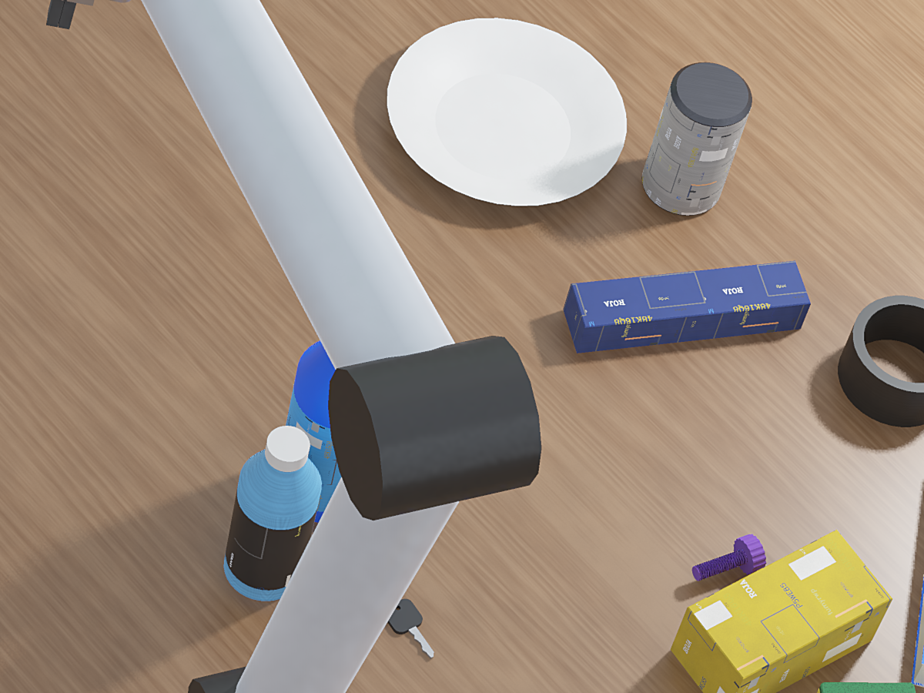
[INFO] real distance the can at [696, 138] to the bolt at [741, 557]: 0.3 m.
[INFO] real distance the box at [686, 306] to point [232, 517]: 0.4 m.
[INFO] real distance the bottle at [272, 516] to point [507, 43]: 0.6 m.
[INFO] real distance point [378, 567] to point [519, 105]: 1.0 m.
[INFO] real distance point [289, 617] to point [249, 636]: 0.5 m.
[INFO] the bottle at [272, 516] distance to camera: 2.3 m.
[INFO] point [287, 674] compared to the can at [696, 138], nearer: Point [287, 674].
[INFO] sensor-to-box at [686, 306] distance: 2.6 m.
